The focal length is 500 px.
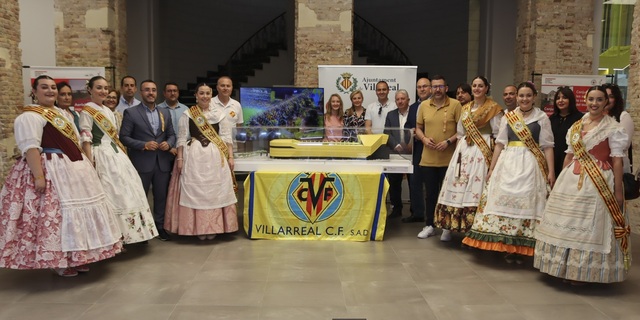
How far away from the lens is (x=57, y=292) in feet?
12.1

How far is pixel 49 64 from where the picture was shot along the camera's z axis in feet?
27.9

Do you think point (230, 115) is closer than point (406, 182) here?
Yes

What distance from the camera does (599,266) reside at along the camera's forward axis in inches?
144

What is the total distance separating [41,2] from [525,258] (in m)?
8.34

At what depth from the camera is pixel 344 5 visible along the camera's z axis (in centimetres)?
861

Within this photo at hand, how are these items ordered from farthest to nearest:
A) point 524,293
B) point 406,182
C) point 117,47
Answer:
point 117,47, point 406,182, point 524,293

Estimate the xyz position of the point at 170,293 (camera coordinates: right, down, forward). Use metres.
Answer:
(-1.09, 0.97, 3.68)

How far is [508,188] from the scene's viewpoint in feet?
13.9

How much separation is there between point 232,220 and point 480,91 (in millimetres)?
2752

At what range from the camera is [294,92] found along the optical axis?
720 centimetres

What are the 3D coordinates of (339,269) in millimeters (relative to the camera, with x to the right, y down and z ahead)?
(164, 923, 4242)

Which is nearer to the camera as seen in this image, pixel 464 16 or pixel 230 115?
pixel 230 115

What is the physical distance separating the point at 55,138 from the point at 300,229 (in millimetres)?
2415

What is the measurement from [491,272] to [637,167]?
258 centimetres

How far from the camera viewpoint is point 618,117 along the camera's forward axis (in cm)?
388

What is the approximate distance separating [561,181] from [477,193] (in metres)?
0.92

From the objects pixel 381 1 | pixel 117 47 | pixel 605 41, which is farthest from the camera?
pixel 381 1

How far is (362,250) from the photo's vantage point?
484 centimetres

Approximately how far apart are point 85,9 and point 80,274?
5913mm

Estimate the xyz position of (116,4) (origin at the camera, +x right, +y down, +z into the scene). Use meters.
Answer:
(-3.55, -2.72, 8.79)

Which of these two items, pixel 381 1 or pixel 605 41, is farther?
pixel 381 1

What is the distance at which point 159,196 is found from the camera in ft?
17.0
